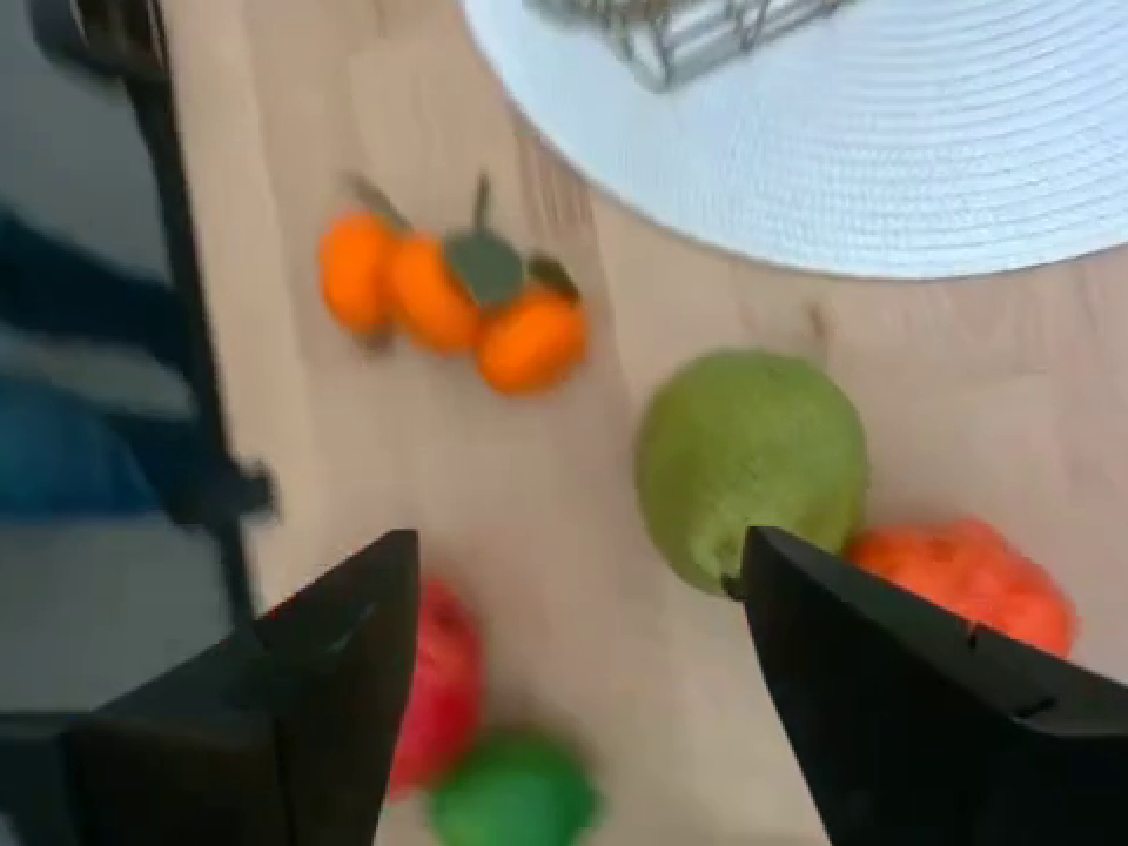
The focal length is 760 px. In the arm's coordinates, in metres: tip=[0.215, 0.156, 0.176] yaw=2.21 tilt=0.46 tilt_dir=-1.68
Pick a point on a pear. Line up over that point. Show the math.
Pear: pixel (750, 461)
Going straight down, the gripper lands at: (681, 473)
Offset right in the picture ≈ 0.019 m
Offset up in the picture ≈ 0.004 m
Picture right, in the arm's axes = (cos(yaw), sin(yaw)) = (cos(2.21), sin(2.21)) = (-0.597, 0.803)
Picture up, in the arm's axes = (-sin(yaw), cos(yaw)) = (-0.803, -0.597)
Move = offset right × picture right + offset up × picture up = 0.019 × (-0.597, 0.803) + 0.004 × (-0.803, -0.597) = (-0.015, 0.013) m
Target = tip + move = (0.215, 0.156) + (-0.015, 0.013) = (0.200, 0.169) m
Distance to move = √((-0.015)² + 0.013²) = 0.01985 m
Already lined up (within 0.02 m)? 0.01985 < 0.02, so yes
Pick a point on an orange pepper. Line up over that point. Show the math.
Orange pepper: pixel (962, 583)
Going straight down, the gripper lands at: (681, 473)
Offset right in the picture ≈ 0.077 m
Offset up in the picture ≈ -0.031 m
Picture right, in the arm's axes = (cos(yaw), sin(yaw)) = (cos(2.21), sin(2.21)) = (-0.597, 0.803)
Picture up, in the arm's axes = (-sin(yaw), cos(yaw)) = (-0.803, -0.597)
Move = offset right × picture right + offset up × picture up = 0.077 × (-0.597, 0.803) + (-0.031) × (-0.803, -0.597) = (-0.021, 0.080) m
Target = tip + move = (0.215, 0.156) + (-0.021, 0.080) = (0.194, 0.236) m
Distance to move = √((-0.021)² + 0.080²) = 0.083 m
Already lined up (within 0.02 m)? 0.083 ≥ 0.02, so no
